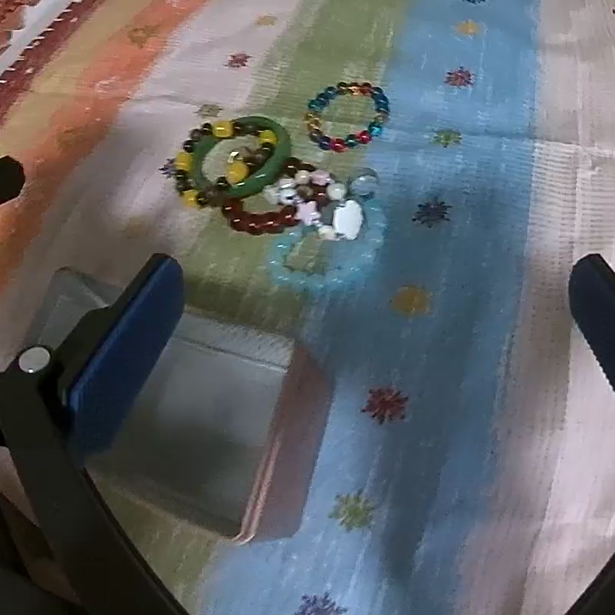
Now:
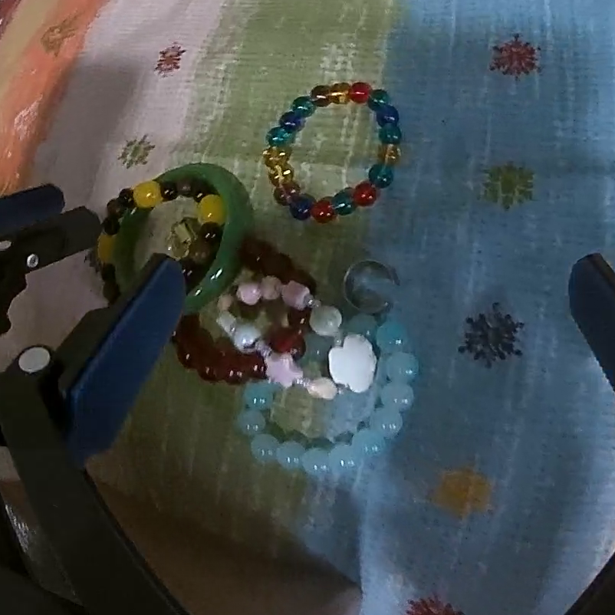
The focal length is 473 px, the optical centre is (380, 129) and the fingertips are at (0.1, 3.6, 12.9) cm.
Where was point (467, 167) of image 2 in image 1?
[425, 129]
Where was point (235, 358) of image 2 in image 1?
[272, 215]
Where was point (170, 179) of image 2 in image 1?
[239, 121]
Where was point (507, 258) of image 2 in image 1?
[444, 174]
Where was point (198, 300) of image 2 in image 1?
[253, 183]
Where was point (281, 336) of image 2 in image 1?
[307, 197]
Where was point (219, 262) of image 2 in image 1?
[269, 167]
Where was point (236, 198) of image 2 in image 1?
[283, 135]
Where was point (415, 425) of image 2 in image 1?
[383, 259]
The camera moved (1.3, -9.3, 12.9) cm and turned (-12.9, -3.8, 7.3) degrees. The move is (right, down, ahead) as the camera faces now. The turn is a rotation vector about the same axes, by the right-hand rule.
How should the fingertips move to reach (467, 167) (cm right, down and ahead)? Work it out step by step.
Same point in image 1: (425, 129)
Lens distortion: small
With the camera's turn undone = (425, 129) rotated by (12.9, 3.8, -7.3) degrees = (451, 12)
Shift in y = 12 - 167 = -155 px
Pixels from centre = 12 - 129 = -117 px
Depth = (focal length * move down - pixels from centre * move ahead) / shift = (473 * (-9.3) - (-117) * 12.9) / (-155) = (-4398.9 - (-1509.3)) / (-155) = -2889.6 / (-155) = 18.6 cm
Right of the camera = (x - centre x) * depth / focal length = (467 - 380) * 18.6 / 473 = 3.4 cm
Down from the camera = (y - centre y) * depth / focal length = (167 - 129) * 18.6 / 473 = 1.5 cm
Offset = (right, down, depth) - fingertips = (3.4, 1.5, 18.6) - (0.1, 3.6, 12.9) = (3.3, -2.1, 5.7) cm
Would the fingertips close on that exact spot? no
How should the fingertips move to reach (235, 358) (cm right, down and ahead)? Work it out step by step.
Same point in image 1: (272, 215)
Lens distortion: too large to triangulate
Depth ~ 16.0 cm
Right of the camera ~ -5.6 cm
Down from the camera ~ 8.8 cm
Offset = (right, down, depth) - fingertips = (-5.6, 8.8, 16.0) - (0.1, 3.6, 12.9) = (-5.7, 5.2, 3.1) cm
Would the fingertips close on that exact spot? no
